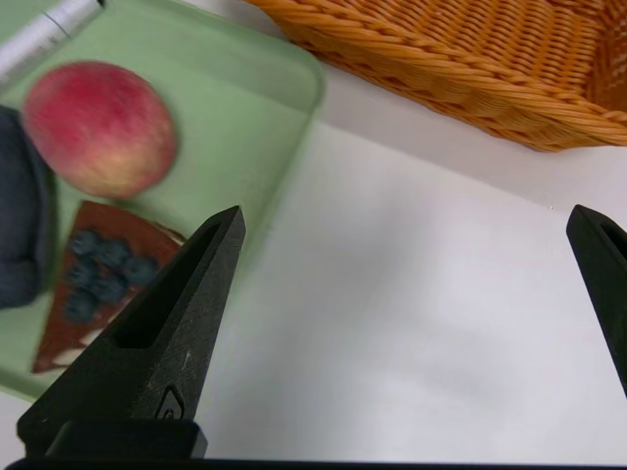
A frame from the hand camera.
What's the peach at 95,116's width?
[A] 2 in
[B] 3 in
B
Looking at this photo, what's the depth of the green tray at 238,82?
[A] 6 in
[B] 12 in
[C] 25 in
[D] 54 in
B
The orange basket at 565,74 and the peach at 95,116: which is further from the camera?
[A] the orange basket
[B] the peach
A
